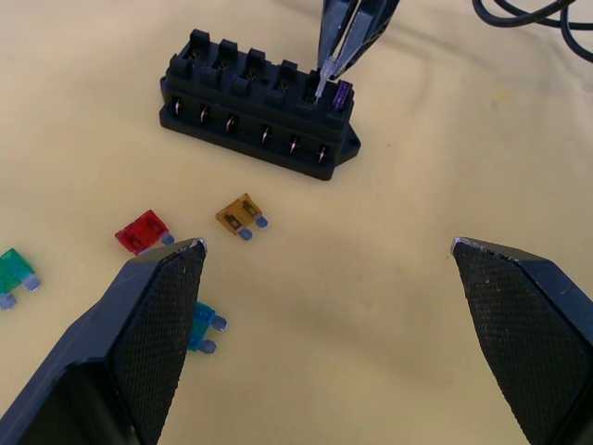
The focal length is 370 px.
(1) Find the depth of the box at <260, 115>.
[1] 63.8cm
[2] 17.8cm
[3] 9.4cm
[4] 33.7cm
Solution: 2
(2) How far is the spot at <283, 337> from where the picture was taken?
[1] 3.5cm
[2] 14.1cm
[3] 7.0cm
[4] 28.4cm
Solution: 2
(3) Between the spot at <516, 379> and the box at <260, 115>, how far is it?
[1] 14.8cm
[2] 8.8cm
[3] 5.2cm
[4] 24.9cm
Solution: 1
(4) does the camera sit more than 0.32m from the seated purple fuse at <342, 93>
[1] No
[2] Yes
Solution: 1
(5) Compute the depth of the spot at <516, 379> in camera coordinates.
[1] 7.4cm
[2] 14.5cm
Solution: 1
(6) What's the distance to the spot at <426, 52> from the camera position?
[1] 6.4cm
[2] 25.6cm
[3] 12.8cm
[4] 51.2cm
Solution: 2
